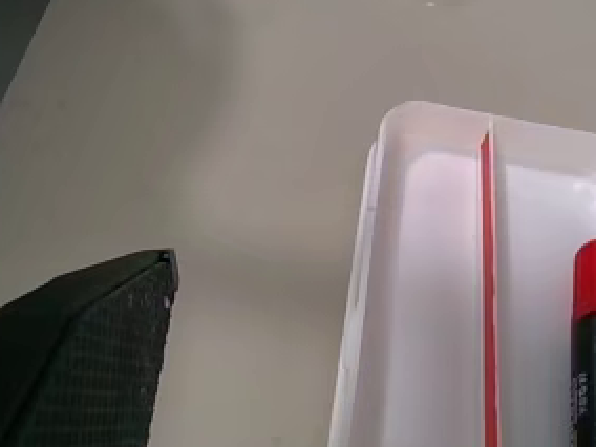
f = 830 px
What's the depth to the surface at (x=508, y=215)? Use centimeters. Tell me briefly.
26.3 centimeters from the camera.
How far off is the surface at (x=294, y=177) from whoever took this picture? Use centimeters. Tell me briefly.
Somewhere near 26.3 centimeters.
Check whether the surface at (x=292, y=124) lies at a greater depth than the surface at (x=57, y=244). True or false?
true
If you measured straight from the surface at (x=294, y=177) to the surface at (x=292, y=124) with a ruler, what would you get? Use centimeters. Answer in a sentence.
I get 2.5 centimeters.
depth from camera for the surface at (x=53, y=229)
Use centimeters. Tell me briefly.
About 24.2 centimeters from the camera.
Distance of the surface at (x=397, y=309) from the lens? Use centimeters. Tell me briefly.
Close to 23.8 centimeters.
So how far away from us is the surface at (x=82, y=416) in this picture? Use centimeters. Answer in a sentence.
The camera is 7.6 centimeters from the surface at (x=82, y=416).
Please estimate how far the surface at (x=508, y=215) lies from the surface at (x=57, y=244). Use centimeters. Answer in a sentence.
That's roughly 13.7 centimeters.
